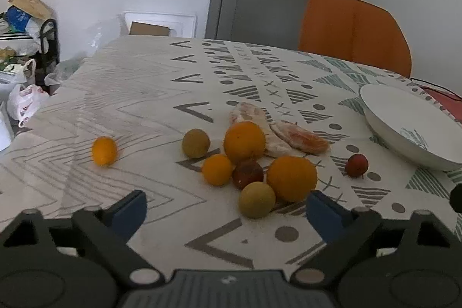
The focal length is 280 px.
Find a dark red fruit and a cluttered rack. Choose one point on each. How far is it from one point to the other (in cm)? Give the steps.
Dark red fruit: at (248, 173), depth ≈ 22.2 cm
Cluttered rack: at (11, 55), depth ≈ 134.5 cm
Gap across the image ≈ 146.8 cm
Depth gap = 134.5 - 22.2 = 112.3 cm
Distance = √(gap across the image² + depth gap²) = √(146.8² + 112.3²) = 184.8 cm
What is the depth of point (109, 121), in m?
0.274
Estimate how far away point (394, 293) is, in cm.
4.7
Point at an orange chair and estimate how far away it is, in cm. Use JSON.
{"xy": [356, 33], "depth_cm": 88.0}
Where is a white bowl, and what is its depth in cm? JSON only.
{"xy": [420, 131], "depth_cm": 37.4}
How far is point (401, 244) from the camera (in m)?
0.066
